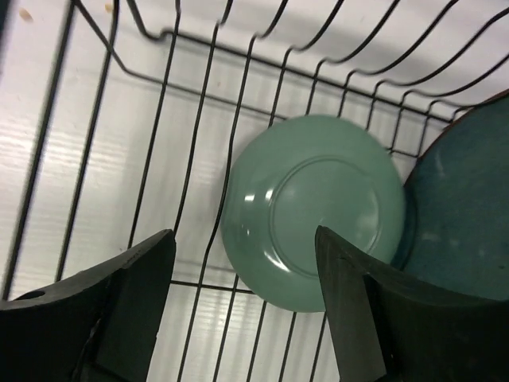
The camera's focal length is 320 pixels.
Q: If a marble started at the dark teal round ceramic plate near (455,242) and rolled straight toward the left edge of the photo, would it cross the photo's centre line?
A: yes
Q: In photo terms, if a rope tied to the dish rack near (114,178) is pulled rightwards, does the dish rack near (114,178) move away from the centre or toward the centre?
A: toward the centre
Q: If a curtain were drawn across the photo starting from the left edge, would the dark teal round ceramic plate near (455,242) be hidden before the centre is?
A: no
